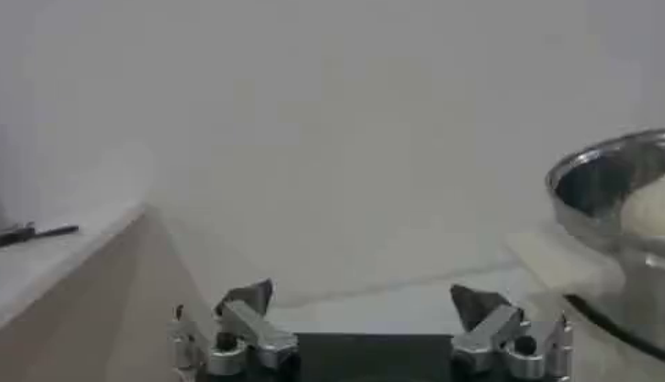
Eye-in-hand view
Query: closer one? the point at (264, 62) / the point at (145, 315)
Result: point at (264, 62)
Query: Is the camera more than 99 centimetres away from the point at (582, 91)? (yes/no)
Result: No
Query: How long would a straight line from the point at (264, 62) to the point at (145, 315) be in centimeters? Number only.
Result: 44.7
